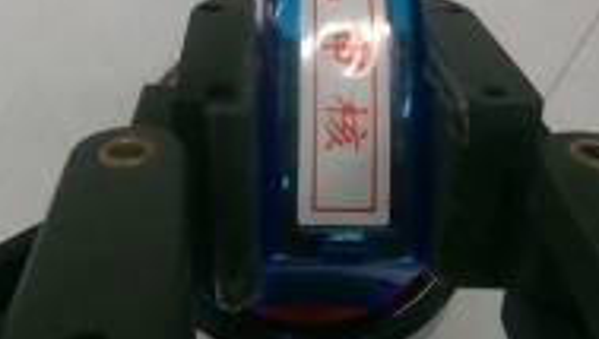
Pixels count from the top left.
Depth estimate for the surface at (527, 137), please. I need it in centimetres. approximately 8.6 centimetres
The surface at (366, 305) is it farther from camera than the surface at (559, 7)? no
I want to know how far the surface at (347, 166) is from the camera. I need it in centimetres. approximately 9.5 centimetres
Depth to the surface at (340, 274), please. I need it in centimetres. approximately 9.9 centimetres
